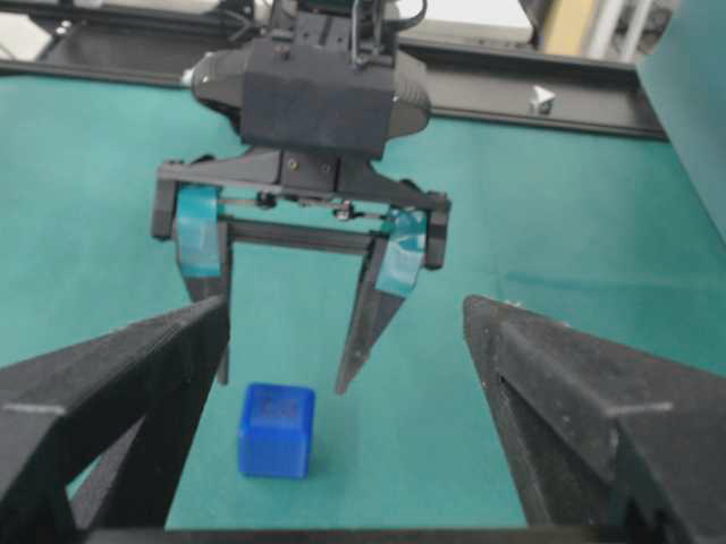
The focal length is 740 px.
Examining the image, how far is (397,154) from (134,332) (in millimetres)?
581

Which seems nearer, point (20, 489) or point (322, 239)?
point (20, 489)

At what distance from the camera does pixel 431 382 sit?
0.48 m

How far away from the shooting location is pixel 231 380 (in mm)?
467

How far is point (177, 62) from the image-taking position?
2.528 ft

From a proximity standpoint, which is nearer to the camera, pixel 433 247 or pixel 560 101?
pixel 433 247

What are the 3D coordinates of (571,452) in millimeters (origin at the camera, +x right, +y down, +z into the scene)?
(32, 26, 111)

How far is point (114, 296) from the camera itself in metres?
0.51

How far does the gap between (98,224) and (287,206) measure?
5.87 inches

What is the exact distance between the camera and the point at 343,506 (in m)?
0.41

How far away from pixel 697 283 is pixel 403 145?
0.28 m

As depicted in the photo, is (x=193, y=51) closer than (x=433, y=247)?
No

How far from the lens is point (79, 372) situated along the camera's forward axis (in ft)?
0.34

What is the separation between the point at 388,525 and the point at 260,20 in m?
0.60

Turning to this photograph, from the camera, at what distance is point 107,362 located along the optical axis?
109 mm

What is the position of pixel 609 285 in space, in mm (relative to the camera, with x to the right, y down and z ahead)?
(198, 2, 577)

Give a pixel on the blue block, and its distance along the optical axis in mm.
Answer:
[275, 428], 392 mm

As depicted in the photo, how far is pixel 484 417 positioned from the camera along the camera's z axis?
0.46 metres
